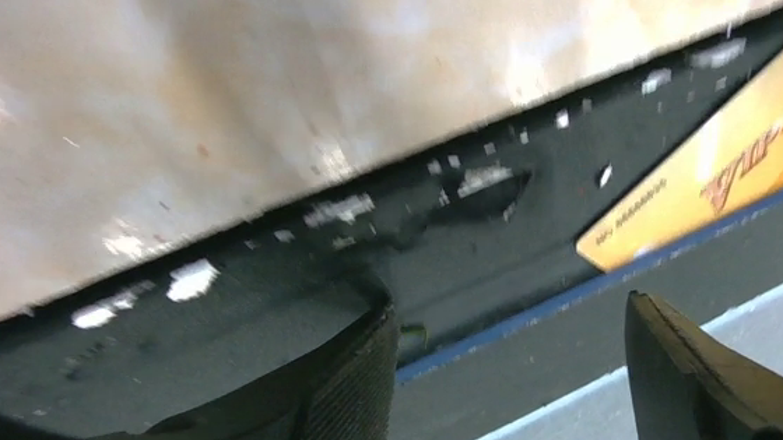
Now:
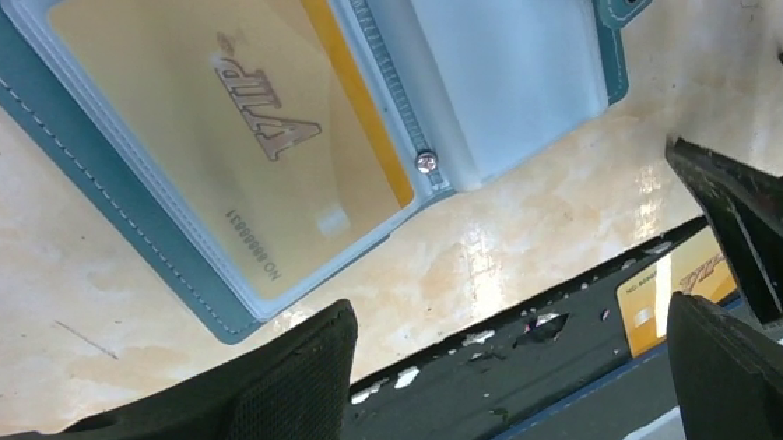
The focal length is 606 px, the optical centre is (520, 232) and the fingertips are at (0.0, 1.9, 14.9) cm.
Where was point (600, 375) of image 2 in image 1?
[574, 284]
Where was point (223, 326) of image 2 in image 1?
out of view
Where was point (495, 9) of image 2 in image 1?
out of view
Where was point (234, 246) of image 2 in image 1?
out of view
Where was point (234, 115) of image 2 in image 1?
out of view
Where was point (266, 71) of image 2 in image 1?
out of view
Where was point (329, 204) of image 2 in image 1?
out of view
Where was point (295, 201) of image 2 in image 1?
out of view
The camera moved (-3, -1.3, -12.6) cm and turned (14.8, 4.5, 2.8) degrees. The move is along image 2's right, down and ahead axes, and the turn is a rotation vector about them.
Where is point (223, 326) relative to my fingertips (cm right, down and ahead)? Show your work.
Match in image 1: out of view, so can't triangulate
Depth by eye ≈ 16.9 cm
Right of the camera = (x - centre x) * depth / focal length = (223 - 520) * 16.9 / 606 = -8.3 cm
Down from the camera = (y - centre y) * depth / focal length = (326 - 232) * 16.9 / 606 = 2.6 cm
From the fingertips = (right, down, depth) - fingertips = (-8.3, 2.6, 16.9) - (0.0, 1.9, 14.9) = (-8.3, 0.7, 2.0) cm
If I closed now, would that point be between the fingertips? no
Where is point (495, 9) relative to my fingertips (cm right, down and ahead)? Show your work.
Match in image 1: out of view, so can't triangulate
Depth by eye ≈ 16.9 cm
Right of the camera = (x - centre x) * depth / focal length = (495 - 520) * 16.9 / 606 = -0.7 cm
Down from the camera = (y - centre y) * depth / focal length = (9 - 232) * 16.9 / 606 = -6.2 cm
From the fingertips = (right, down, depth) - fingertips = (-0.7, -6.2, 16.9) - (0.0, 1.9, 14.9) = (-0.7, -8.1, 2.0) cm
If I closed now, would that point be between the fingertips? no
